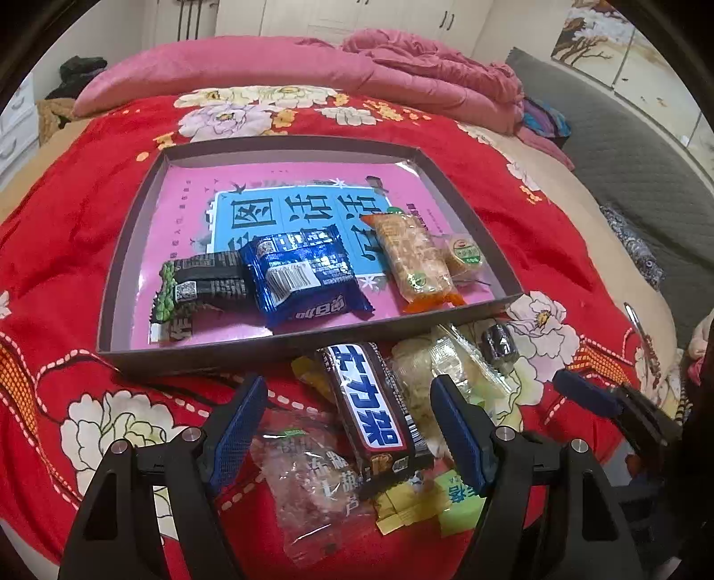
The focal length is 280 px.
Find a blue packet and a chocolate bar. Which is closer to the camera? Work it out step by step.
Blue packet: at (303, 276), depth ~ 16.0 cm
Chocolate bar: at (388, 444), depth ~ 10.6 cm
Comparison: 10.6 < 16.0
Closer to the camera: chocolate bar
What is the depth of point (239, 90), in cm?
37.1
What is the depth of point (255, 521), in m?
0.102
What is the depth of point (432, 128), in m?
0.420
